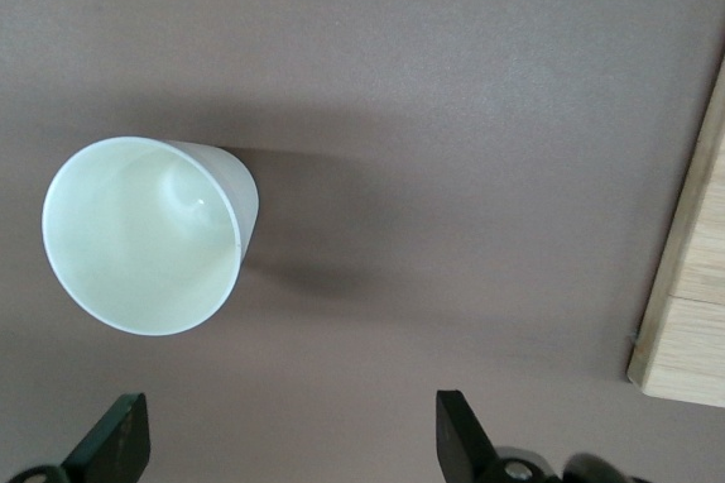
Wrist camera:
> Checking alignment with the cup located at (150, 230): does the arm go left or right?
left
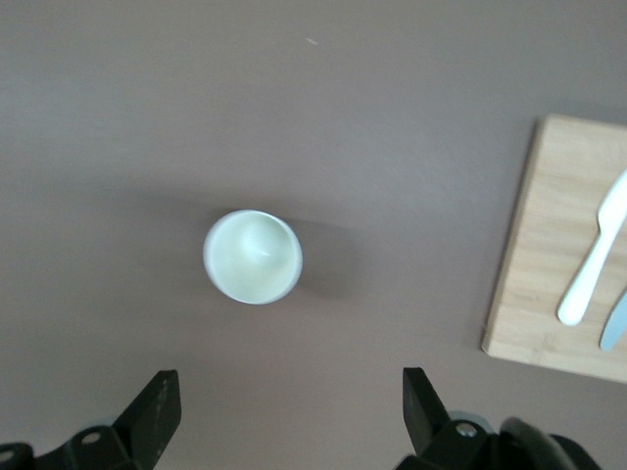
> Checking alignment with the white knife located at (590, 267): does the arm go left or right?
right
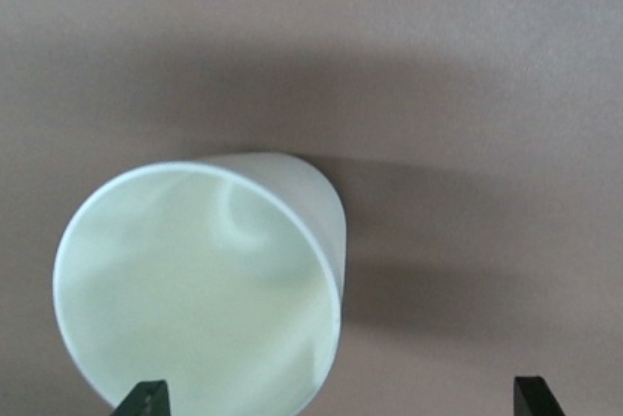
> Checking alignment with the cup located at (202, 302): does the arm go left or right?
left
